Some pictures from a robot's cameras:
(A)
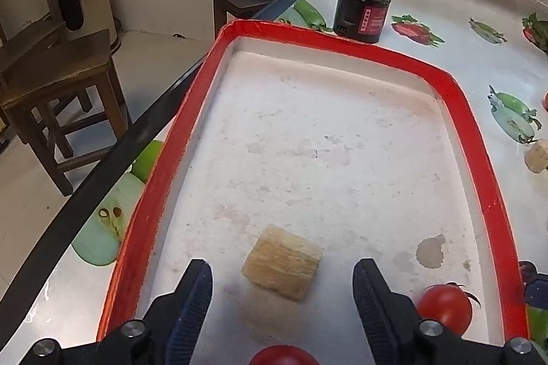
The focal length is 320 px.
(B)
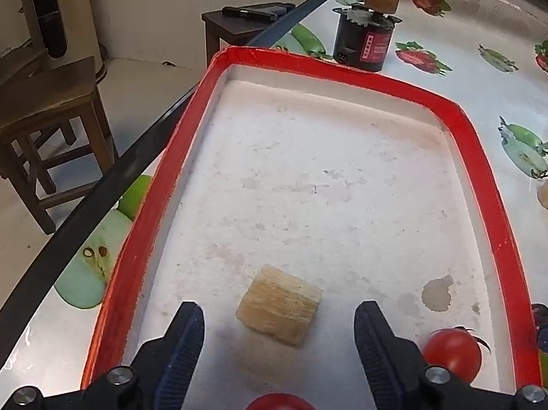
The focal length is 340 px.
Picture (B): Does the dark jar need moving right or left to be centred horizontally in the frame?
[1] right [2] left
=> [2] left
